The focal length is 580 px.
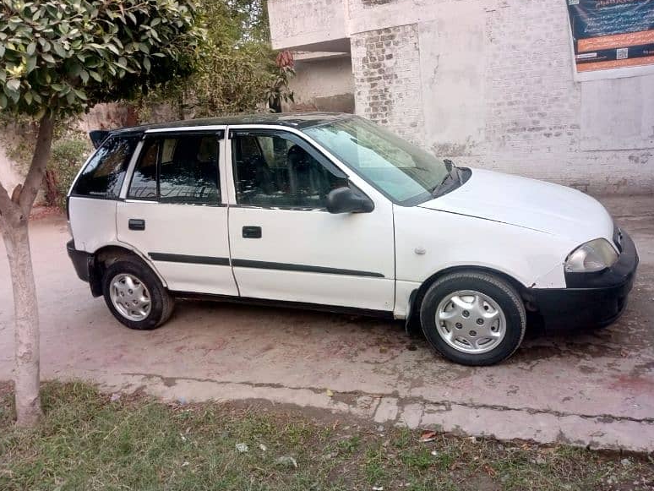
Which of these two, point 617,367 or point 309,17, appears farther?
point 309,17

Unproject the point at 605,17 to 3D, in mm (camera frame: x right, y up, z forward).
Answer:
(3863, 3166, 7959)

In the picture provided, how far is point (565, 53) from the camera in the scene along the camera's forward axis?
27.3 feet

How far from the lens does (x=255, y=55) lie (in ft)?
40.7

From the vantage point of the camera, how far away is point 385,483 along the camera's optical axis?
9.62ft

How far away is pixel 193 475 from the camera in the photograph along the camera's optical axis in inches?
122

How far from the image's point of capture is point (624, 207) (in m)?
7.91

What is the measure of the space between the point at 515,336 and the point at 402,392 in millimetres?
827

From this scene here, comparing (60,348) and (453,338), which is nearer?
(453,338)

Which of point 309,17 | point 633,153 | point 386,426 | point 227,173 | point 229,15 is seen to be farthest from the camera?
point 229,15

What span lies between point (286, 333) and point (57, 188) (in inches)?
374

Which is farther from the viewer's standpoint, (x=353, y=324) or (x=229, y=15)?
(x=229, y=15)

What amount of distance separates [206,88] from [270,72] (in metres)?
2.98

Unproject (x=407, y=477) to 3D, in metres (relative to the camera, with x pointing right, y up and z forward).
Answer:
(0.41, -1.19, 2.95)

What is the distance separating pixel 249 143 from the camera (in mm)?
4525

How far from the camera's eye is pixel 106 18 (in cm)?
339

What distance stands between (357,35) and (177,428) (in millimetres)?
7793

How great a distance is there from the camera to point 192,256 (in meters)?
4.70

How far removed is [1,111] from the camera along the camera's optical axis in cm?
306

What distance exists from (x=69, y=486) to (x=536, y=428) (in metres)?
2.57

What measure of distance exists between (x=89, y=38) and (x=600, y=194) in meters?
7.66

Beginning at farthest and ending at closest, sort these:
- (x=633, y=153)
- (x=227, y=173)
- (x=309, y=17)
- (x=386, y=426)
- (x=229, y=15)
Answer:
(x=229, y=15) → (x=309, y=17) → (x=633, y=153) → (x=227, y=173) → (x=386, y=426)

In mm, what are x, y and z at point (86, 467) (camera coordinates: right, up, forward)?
(-1359, -1256, 3265)
